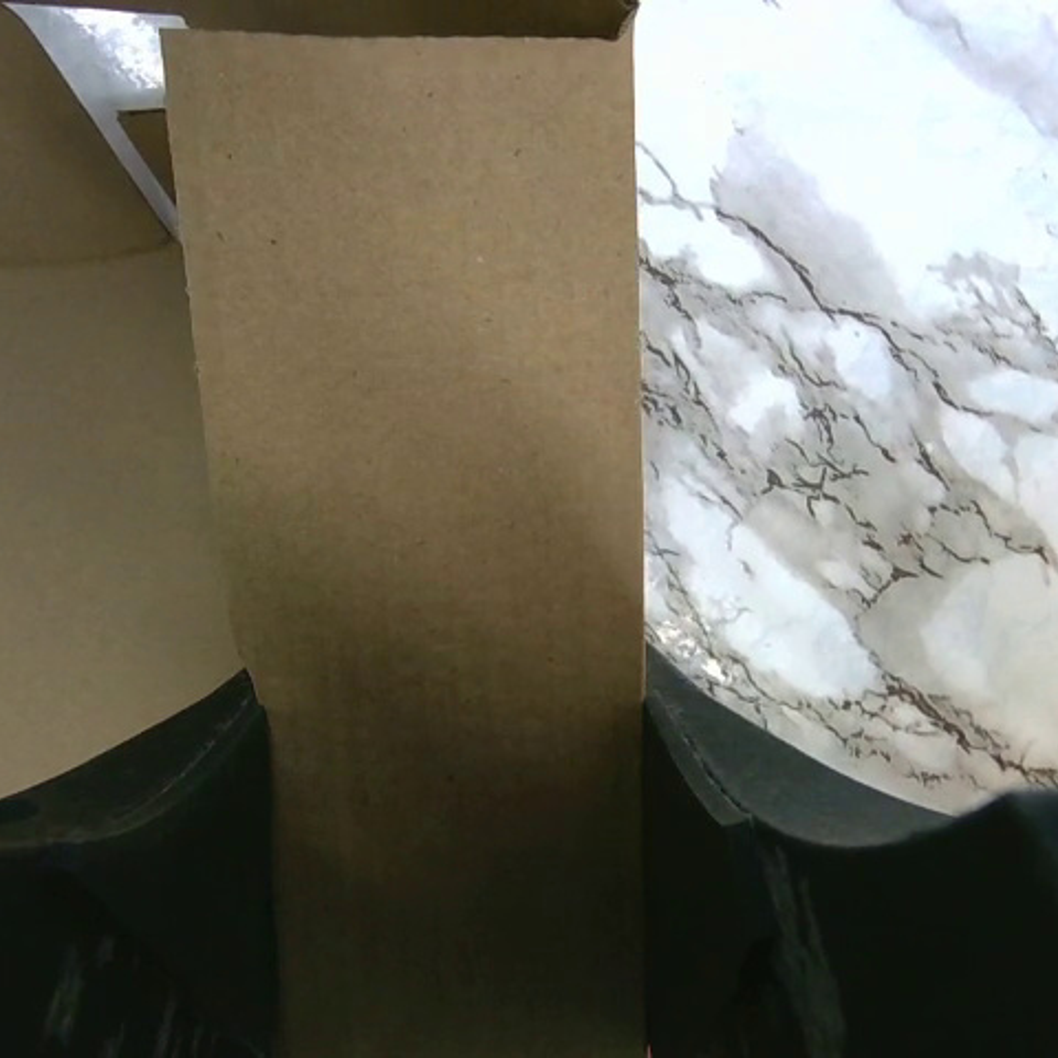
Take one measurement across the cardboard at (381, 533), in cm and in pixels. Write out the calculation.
True size ≈ 4.9 cm
Edge pixels: (221, 538), (640, 527)
Size in the image = sqrt((640 - 221)^2 + (538 - 527)^2) = 419 px
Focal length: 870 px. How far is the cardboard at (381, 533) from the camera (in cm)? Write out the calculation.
Distance = focal length * true size / size in the image = 870 * 4.9 / 419 = 10.2 cm
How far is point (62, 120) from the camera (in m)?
0.16
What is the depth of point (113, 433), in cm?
17.6
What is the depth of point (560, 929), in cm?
10.9
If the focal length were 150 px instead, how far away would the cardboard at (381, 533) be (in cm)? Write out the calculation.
Distance = focal length * true size / size in the image = 150 * 4.9 / 419 = 1.8 cm
